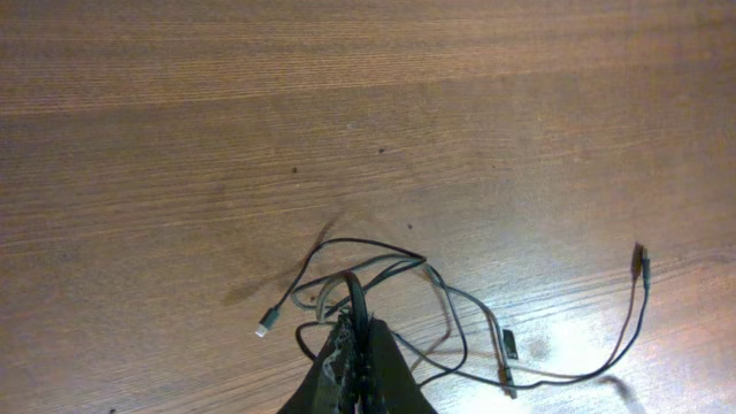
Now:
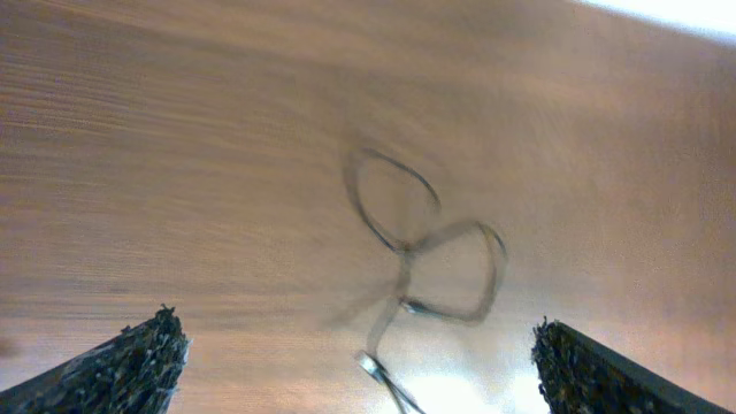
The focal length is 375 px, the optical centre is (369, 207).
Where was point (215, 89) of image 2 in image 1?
[143, 162]
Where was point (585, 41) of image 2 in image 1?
out of view
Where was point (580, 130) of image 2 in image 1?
[565, 91]
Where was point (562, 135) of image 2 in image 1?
[547, 102]
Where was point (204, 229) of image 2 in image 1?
[179, 321]
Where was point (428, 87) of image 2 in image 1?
[388, 90]
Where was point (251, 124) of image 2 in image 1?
[197, 191]
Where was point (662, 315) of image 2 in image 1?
[677, 263]
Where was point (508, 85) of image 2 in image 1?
[479, 61]
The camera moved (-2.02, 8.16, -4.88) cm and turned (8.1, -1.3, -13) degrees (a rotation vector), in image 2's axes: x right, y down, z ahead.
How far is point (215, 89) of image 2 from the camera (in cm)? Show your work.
Match in image 1: (143, 162)
Lens distortion: small
Without the rotation = (143, 162) rotated by (-8.1, 1.3, 13) degrees = (167, 168)
Shift in y = 168 - 89 = 79 px
Pixels from centre = 168 - 207 = -39 px
Depth = (focal length × move down - pixels from centre × move ahead) / shift = (375 × 8.16 - (-39) × (-4.88)) / 79 = (3060 - 190.32) / 79 = 2869.68 / 79 = 36.3 cm
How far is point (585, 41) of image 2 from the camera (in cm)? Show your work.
Match in image 1: out of view, so can't triangulate
Estimated depth ≈ 48.9 cm
